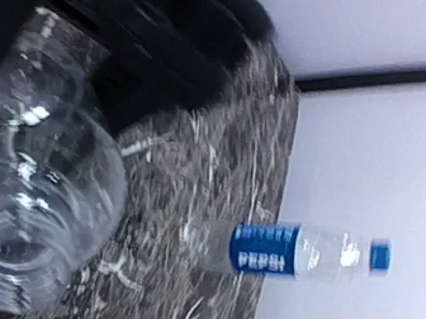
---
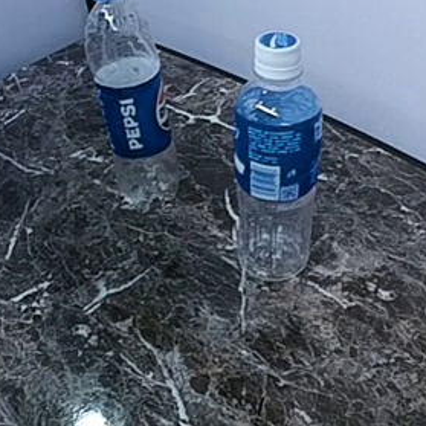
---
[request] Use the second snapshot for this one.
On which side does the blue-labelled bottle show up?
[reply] Right
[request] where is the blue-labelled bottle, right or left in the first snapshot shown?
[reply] Right
